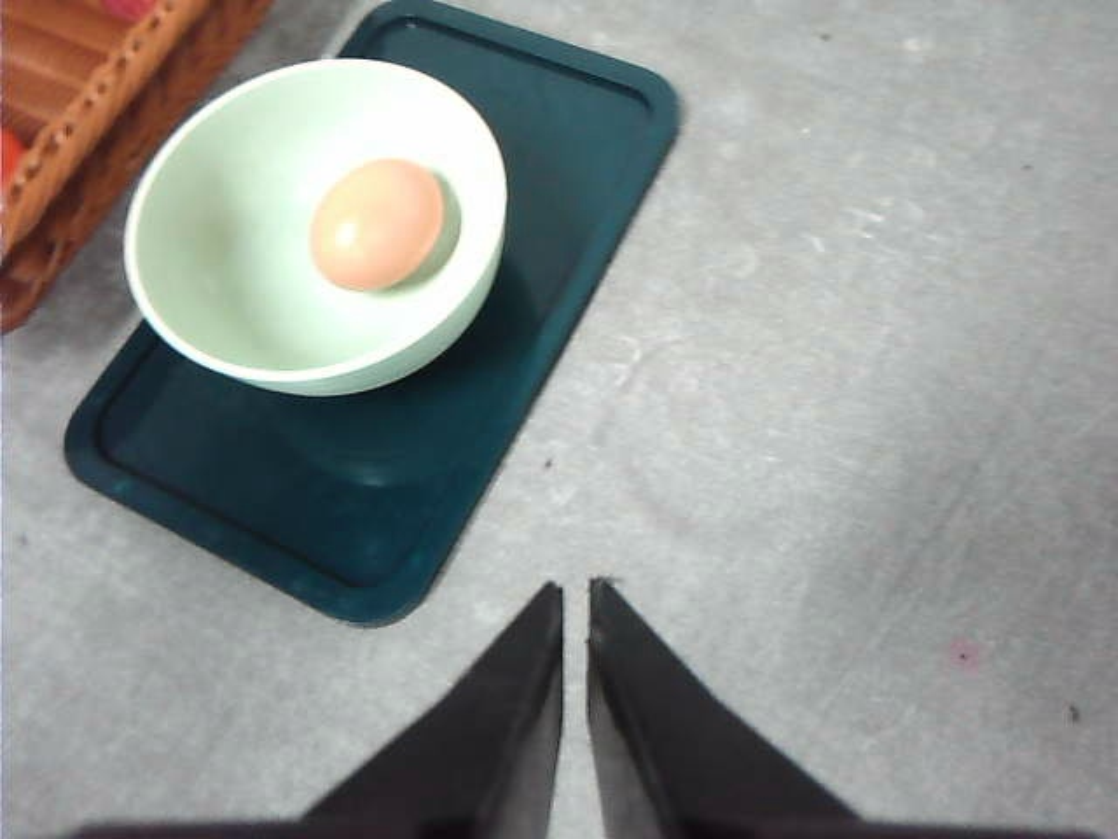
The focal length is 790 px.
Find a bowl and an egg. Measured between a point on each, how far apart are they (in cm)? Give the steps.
Bowl: at (227, 284), depth ≈ 31.4 cm
Egg: at (378, 219), depth ≈ 30.1 cm
Difference across the image ≈ 6.7 cm
Depth difference = 31.4 - 30.1 = 1.3 cm
Straight-line distance = sqrt(difference across the image^2 + depth difference^2) = sqrt(6.7^2 + 1.3^2) = 6.8 cm
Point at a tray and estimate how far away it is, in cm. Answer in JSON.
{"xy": [339, 499], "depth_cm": 30.1}
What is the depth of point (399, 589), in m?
0.28
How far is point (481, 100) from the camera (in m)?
0.37
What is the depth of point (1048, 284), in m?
0.32
